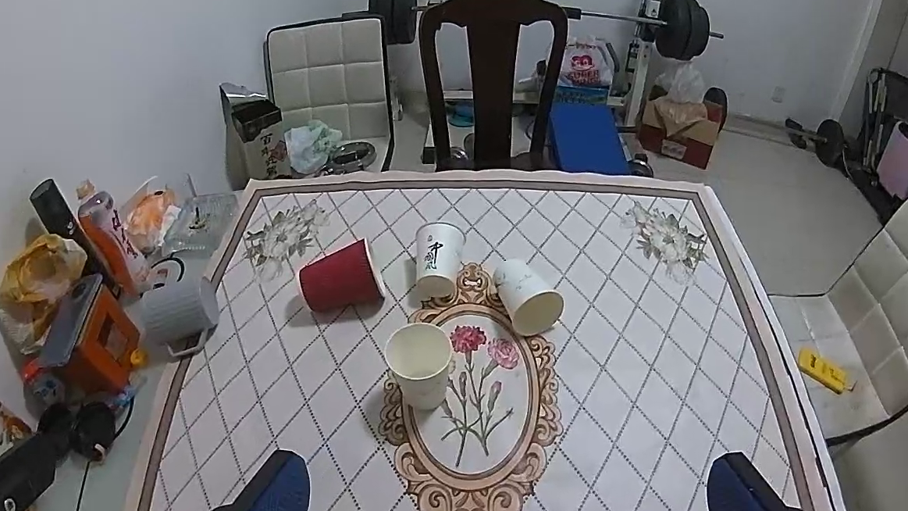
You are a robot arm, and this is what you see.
1. From the camera's view, to catch the white paper cup at (x=534, y=306) before it topples sideways into the red cup at (x=343, y=278), put the support on its left or right side?
1) right
2) left
2
2. Suppose the white paper cup at (x=534, y=306) gets towed away from the red cup at (x=343, y=278). Which side of the white paper cup at (x=534, y=306) is at the front, left or right?
1) right
2) left
1
